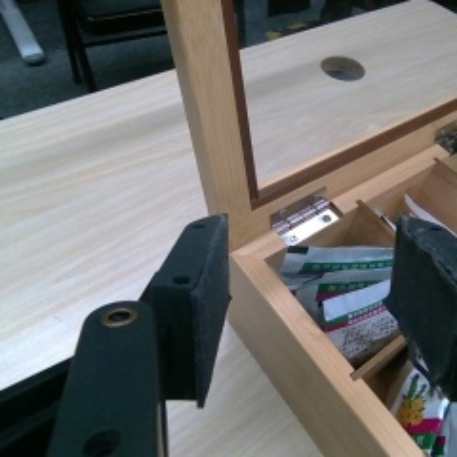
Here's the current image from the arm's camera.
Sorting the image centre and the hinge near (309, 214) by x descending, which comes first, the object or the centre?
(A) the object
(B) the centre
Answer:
(A) the object
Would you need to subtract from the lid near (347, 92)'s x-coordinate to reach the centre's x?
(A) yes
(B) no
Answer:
(A) yes
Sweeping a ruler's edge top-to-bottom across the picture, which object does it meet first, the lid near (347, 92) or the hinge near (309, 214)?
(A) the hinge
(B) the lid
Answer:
(B) the lid
